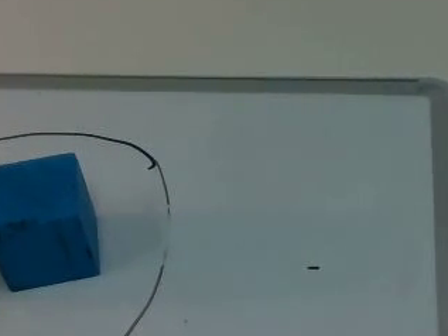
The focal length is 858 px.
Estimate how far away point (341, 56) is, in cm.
61.5
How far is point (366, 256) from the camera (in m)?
0.488
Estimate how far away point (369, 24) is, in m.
0.640
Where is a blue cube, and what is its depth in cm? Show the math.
Position in the image: (43, 220)
Edges: (27, 159), (50, 284)
Span in the image = √((50 − 27)² + (284 − 159)²) = 127 px
Actual span ≈ 6.9 cm
Depth = focal length × actual span ÷ span in the image = 858 × 6.9 ÷ 127 = 46.6 cm
